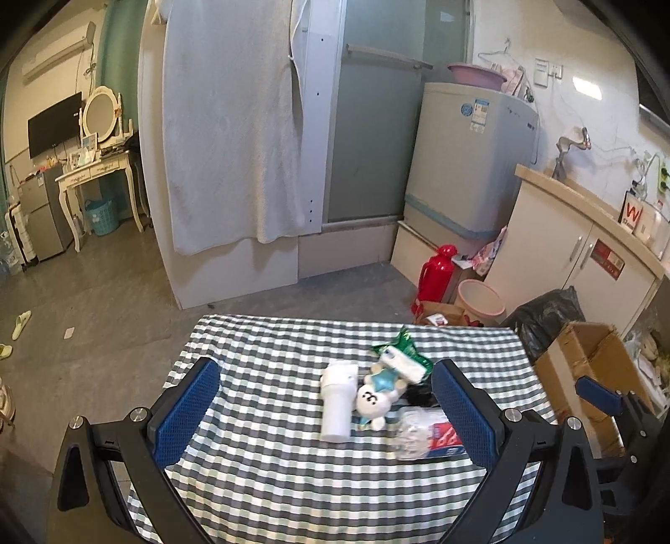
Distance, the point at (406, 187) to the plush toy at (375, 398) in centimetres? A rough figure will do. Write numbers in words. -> One hundred twenty-six centimetres
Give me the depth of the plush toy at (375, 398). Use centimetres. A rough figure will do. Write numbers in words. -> Twenty-seven centimetres
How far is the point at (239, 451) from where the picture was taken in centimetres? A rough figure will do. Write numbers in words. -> Twenty-four centimetres
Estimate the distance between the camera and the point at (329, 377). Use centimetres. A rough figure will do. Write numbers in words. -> Twenty-nine centimetres
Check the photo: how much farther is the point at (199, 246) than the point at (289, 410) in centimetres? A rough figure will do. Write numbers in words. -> Sixty-three centimetres
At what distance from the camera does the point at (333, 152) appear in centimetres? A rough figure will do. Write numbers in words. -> One hundred two centimetres
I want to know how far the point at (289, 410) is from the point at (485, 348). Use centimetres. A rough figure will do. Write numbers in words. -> Thirty-three centimetres
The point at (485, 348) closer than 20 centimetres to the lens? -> Nope
